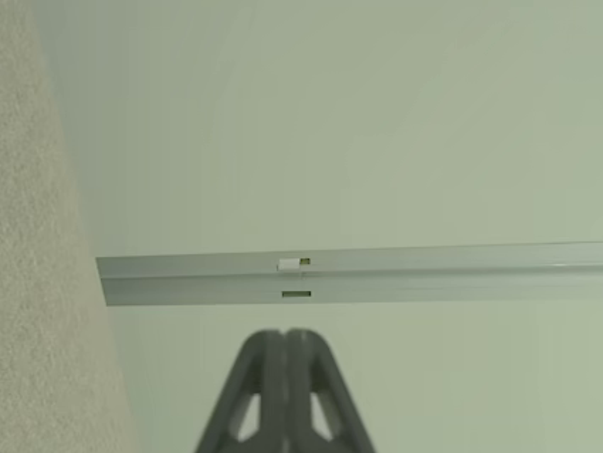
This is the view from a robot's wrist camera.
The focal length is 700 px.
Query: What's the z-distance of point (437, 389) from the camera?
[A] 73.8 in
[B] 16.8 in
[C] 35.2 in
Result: C
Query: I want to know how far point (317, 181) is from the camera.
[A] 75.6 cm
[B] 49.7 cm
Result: A
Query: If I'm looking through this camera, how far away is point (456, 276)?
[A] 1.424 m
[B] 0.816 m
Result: B
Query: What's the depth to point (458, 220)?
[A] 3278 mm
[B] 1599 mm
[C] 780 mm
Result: C
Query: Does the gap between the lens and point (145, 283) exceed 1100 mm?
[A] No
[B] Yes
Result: A
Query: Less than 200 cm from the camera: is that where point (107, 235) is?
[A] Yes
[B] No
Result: A
